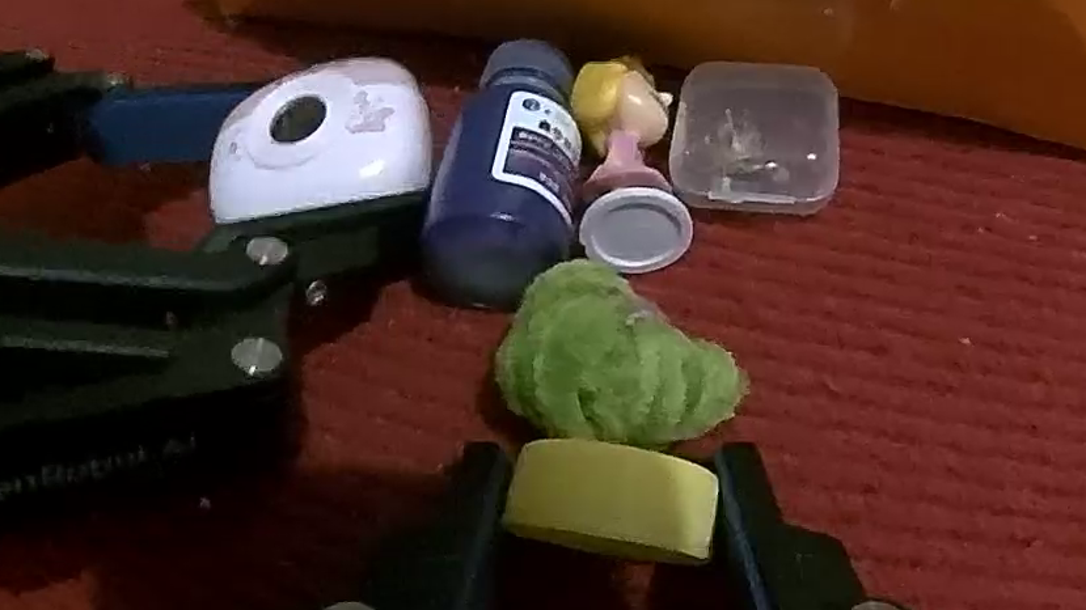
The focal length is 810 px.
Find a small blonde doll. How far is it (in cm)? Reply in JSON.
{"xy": [628, 121], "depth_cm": 16.2}
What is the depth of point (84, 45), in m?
0.251
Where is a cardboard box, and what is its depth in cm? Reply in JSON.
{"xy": [743, 9], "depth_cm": 14.8}
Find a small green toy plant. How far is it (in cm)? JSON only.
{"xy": [612, 373], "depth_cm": 11.2}
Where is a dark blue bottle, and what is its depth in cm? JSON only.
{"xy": [510, 179], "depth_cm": 13.9}
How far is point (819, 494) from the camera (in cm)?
12.5
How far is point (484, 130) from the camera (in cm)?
14.8
